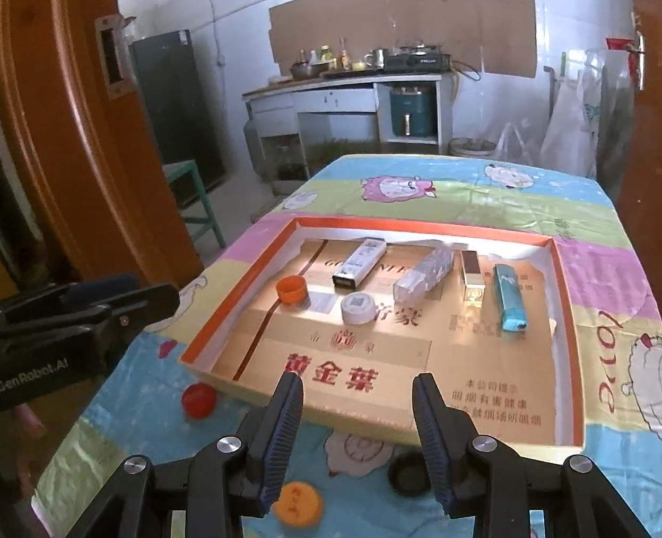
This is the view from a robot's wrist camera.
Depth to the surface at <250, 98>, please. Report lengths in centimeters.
Its depth is about 182.9cm.
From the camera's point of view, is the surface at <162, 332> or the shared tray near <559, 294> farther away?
I think the surface at <162, 332>.
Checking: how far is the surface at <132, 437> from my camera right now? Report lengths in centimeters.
Its depth is about 21.9cm.
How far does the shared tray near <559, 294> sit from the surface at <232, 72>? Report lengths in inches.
About 112.6in, straight-line.
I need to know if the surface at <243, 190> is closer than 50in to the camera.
no
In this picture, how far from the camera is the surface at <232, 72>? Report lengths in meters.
It's roughly 2.303m from the lens.
